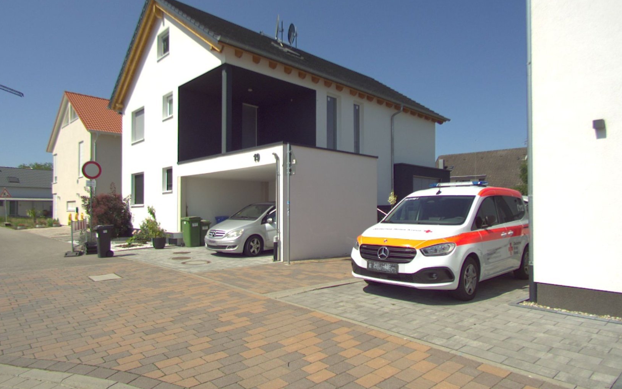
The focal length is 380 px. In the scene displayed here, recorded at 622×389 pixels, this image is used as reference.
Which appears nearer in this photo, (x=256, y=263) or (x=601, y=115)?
(x=601, y=115)

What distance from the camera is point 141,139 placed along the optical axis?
1715 centimetres

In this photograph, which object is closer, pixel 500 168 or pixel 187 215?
pixel 187 215

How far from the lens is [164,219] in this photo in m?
14.7

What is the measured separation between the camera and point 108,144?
74.0 ft

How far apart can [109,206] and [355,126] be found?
11.7 m

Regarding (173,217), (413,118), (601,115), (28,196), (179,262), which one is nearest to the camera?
(601,115)

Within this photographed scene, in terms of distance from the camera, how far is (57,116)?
2616cm

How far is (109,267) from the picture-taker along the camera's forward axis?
29.8ft

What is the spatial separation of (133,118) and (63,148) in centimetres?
1265

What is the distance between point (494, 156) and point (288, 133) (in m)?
47.0

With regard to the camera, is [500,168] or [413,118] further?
[500,168]

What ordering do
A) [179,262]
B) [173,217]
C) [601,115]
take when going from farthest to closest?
[173,217]
[179,262]
[601,115]

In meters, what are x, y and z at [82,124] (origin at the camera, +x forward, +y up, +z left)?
(22.95, 4.22, 14.29)

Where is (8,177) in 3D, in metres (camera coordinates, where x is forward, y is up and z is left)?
(55.82, 2.52, 46.79)

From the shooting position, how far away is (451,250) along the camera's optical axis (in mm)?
5576

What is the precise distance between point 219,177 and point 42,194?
58788mm

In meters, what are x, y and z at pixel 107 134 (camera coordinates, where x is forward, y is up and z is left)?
(21.92, 3.47, 12.09)

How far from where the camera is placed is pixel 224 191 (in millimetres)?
15529

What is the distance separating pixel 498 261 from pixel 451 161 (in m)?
55.1

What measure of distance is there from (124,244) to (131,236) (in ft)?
1.80

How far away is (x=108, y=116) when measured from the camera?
2467 centimetres

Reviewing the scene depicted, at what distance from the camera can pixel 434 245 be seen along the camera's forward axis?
17.9 feet
